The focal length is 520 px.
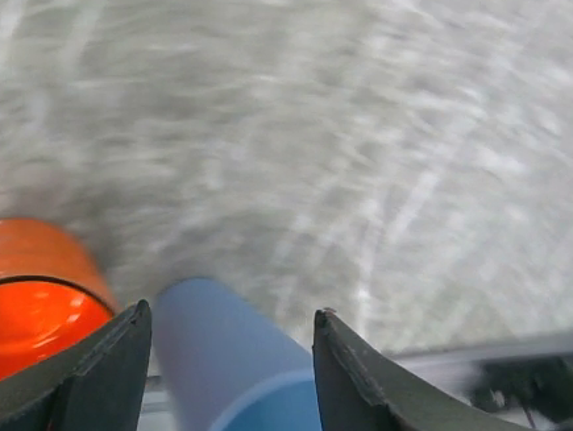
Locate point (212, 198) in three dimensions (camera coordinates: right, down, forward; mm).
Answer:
(-45, -10, 315)

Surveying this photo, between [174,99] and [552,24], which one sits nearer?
[174,99]

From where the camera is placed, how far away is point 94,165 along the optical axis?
27.3 cm

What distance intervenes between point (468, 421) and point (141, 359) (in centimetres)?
8.9

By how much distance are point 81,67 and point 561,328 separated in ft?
1.810

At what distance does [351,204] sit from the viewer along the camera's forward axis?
0.369 meters

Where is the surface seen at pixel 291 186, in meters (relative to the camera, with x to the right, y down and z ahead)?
(0.003, -0.018, 0.340)

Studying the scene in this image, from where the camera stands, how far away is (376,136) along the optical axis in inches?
14.18

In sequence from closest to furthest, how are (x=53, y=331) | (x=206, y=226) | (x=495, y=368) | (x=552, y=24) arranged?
(x=53, y=331), (x=206, y=226), (x=552, y=24), (x=495, y=368)

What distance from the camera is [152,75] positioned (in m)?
0.274

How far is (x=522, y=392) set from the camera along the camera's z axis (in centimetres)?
55.3

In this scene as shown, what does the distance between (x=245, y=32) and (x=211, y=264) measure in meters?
0.140

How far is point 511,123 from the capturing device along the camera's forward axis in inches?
16.62

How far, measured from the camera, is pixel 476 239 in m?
0.449

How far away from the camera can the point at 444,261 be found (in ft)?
1.439

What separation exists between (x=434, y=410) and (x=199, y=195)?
247 millimetres

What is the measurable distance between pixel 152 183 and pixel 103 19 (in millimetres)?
88

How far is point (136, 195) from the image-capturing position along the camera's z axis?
0.290 m

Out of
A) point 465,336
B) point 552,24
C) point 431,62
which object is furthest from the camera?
point 465,336

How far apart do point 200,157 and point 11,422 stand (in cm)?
24.7

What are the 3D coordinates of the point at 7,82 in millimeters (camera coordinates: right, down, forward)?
(-133, -63, 241)

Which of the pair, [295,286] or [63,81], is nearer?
[63,81]

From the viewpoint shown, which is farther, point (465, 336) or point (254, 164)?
point (465, 336)
